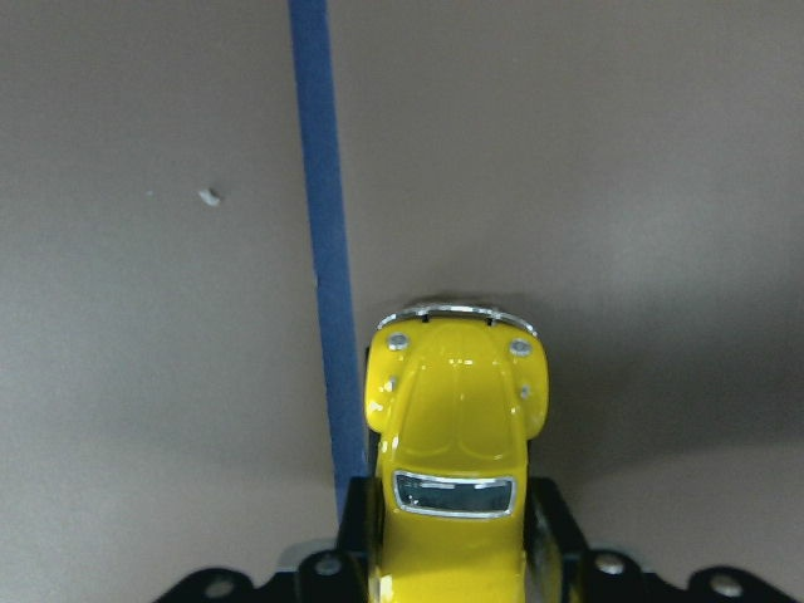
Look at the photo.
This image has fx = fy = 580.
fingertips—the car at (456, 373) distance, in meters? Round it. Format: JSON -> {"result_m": 0.04}
